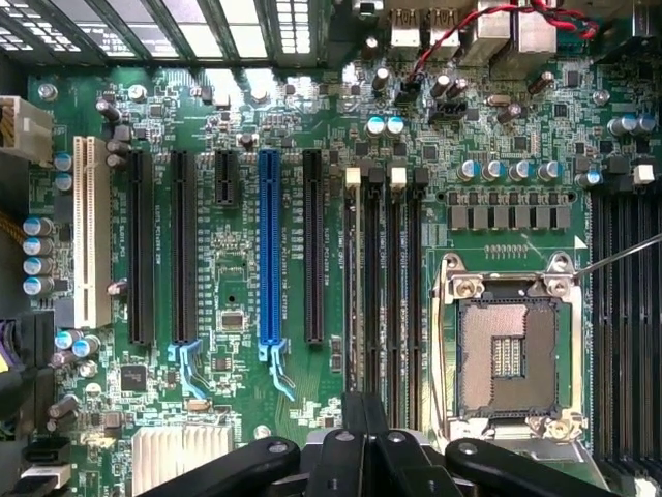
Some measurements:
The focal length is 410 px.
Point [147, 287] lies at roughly 7.6 inches from the camera.
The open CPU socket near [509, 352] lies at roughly 8.0 inches from the camera.
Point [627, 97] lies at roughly 8.1 inches from the camera.
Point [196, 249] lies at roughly 7.8 inches from the camera.
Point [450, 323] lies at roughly 7.9 inches from the camera.
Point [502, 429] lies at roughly 7.8 inches from the camera.
